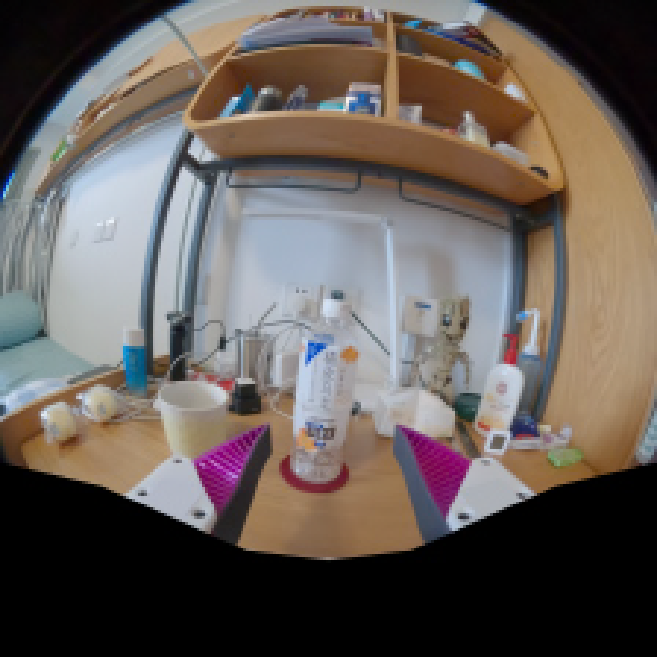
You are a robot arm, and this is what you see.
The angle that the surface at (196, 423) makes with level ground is 84 deg.
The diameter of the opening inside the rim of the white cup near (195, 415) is 8.4 cm.
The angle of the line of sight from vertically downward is 83 deg.
